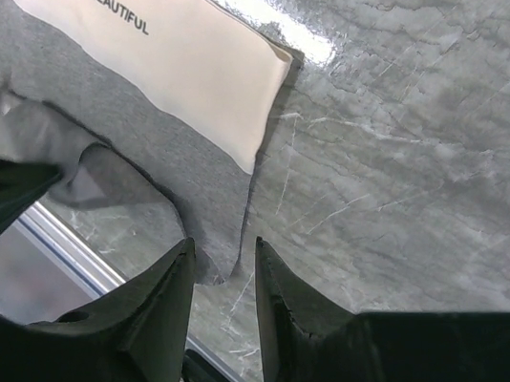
The gripper must shift which way to line up with the beige printed waistband at 181,55, left or right? Answer: Left.
How far should the end effector advance along its axis to be level with the beige printed waistband at 181,55? Answer: Approx. 4.9 inches.
